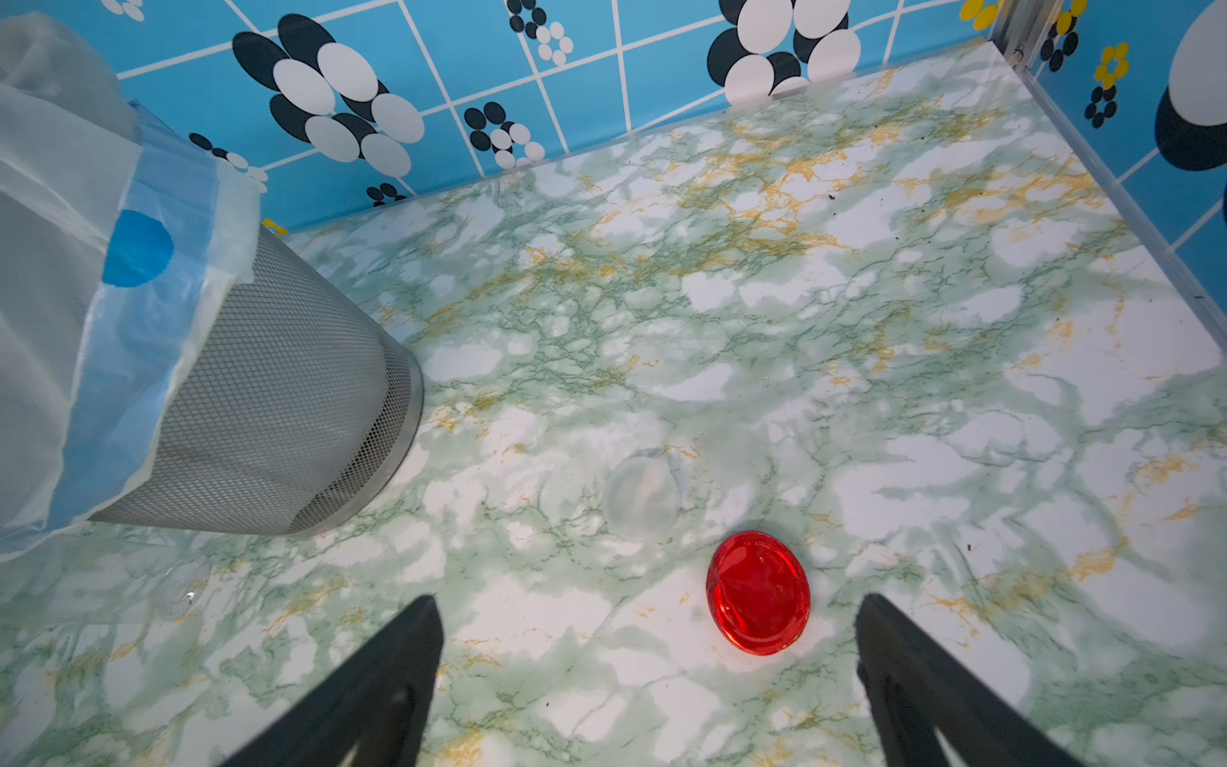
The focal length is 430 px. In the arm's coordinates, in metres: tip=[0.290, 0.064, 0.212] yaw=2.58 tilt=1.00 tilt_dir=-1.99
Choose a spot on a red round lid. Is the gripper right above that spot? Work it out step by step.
Red round lid: at (756, 576)
Going straight down, the gripper lands at: (711, 634)
Offset right in the picture ≈ 0.030 m
Offset up in the picture ≈ 0.029 m
Picture right, in the arm's axes = (cos(yaw), sin(yaw)) = (cos(2.58), sin(2.58)) = (-0.846, 0.533)
Picture up, in the arm's axes = (-sin(yaw), cos(yaw)) = (-0.533, -0.846)
Move = offset right × picture right + offset up × picture up = 0.030 × (-0.846, 0.533) + 0.029 × (-0.533, -0.846) = (-0.041, -0.009) m
Target = tip + move = (0.290, 0.064) + (-0.041, -0.009) = (0.249, 0.055) m
Length of the move = √((-0.041)² + (-0.009)²) = 0.042 m
Lined up (within 0.02 m)? 0.042 ≥ 0.02, so no
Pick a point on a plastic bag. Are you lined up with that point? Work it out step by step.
Plastic bag: at (130, 216)
Going straight down, the gripper lands at: (711, 634)
Offset right in the picture ≈ -0.202 m
Offset up in the picture ≈ 0.130 m
Picture right, in the arm's axes = (cos(yaw), sin(yaw)) = (cos(2.58), sin(2.58)) = (-0.846, 0.533)
Picture up, in the arm's axes = (-sin(yaw), cos(yaw)) = (-0.533, -0.846)
Move = offset right × picture right + offset up × picture up = -0.202 × (-0.846, 0.533) + 0.130 × (-0.533, -0.846) = (0.102, -0.218) m
Target = tip + move = (0.290, 0.064) + (0.102, -0.218) = (0.392, -0.154) m
Length of the move = √(0.102² + (-0.218)²) = 0.241 m
Lined up (within 0.02 m)? 0.241 ≥ 0.02, so no
